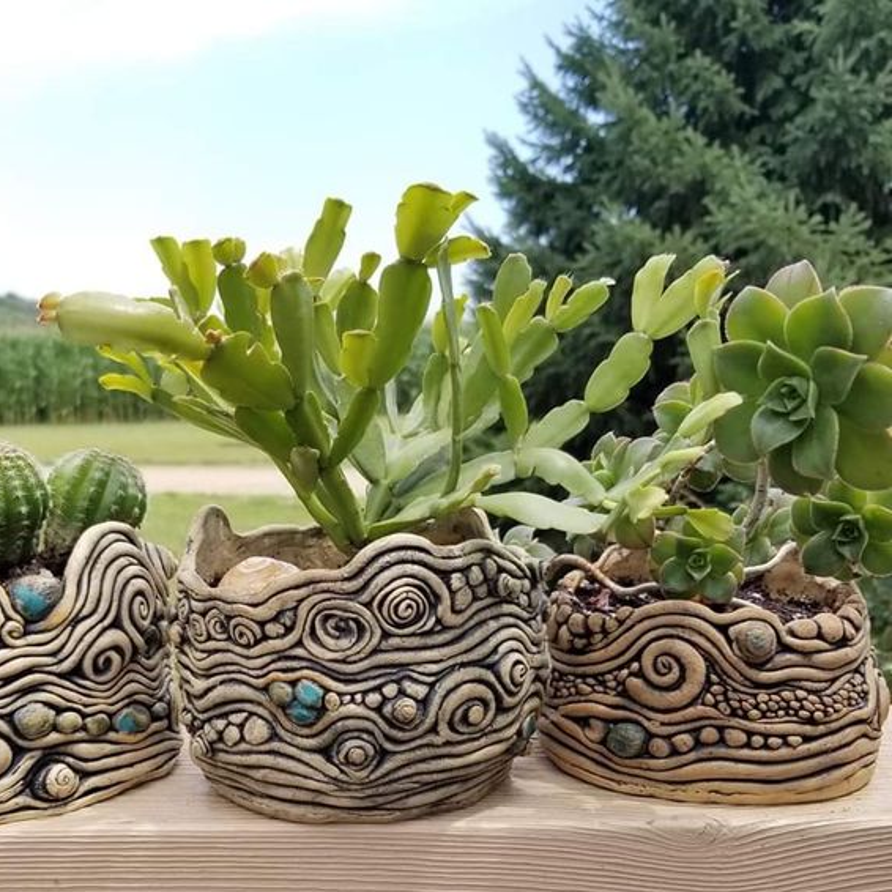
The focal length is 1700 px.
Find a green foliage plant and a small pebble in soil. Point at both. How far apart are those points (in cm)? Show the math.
Green foliage plant: pixel (356, 360), depth ≈ 64.3 cm
Small pebble in soil: pixel (254, 577), depth ≈ 70.0 cm
Gap across the image ≈ 9.2 cm
Depth gap = 70.0 − 64.3 = 5.7 cm
Straight-line distance = √(gap across the image² + depth gap²) = √(9.2² + 5.7²) = 10.8 cm
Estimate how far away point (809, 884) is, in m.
0.68
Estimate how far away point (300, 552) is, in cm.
76.2
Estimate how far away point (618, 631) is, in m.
0.70
